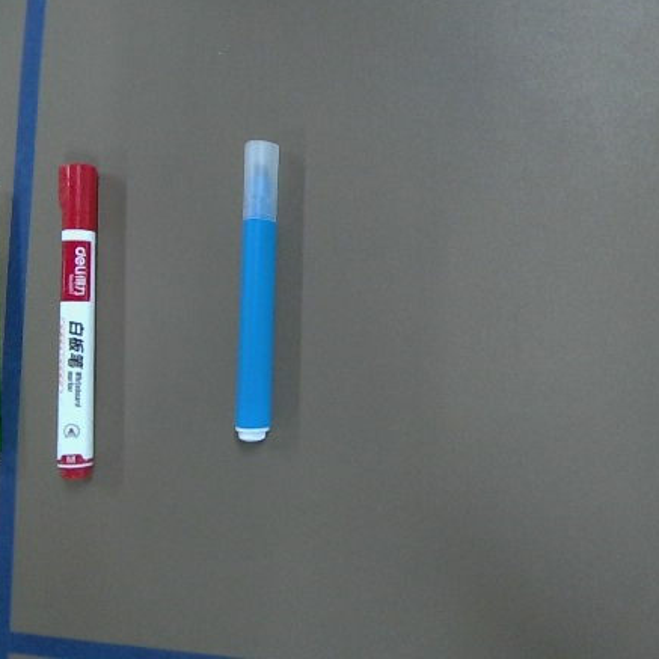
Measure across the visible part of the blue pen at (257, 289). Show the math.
Real size ≈ 13.3 cm
Edge pixels: (252, 441), (262, 142)
Size in pixels = √((262 - 252)² + (441 - 142)²) = 299 px
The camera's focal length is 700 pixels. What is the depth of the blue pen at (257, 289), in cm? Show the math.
Depth = focal length · real size / size in pixels = 700 · 13.3 / 299 = 31.1 cm
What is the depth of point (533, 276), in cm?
30.5
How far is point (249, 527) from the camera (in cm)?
31.5
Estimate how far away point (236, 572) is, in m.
0.315
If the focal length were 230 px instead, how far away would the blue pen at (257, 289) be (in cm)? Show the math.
Depth = focal length · real size / size in pixels = 230 · 13.3 / 299 = 10.2 cm
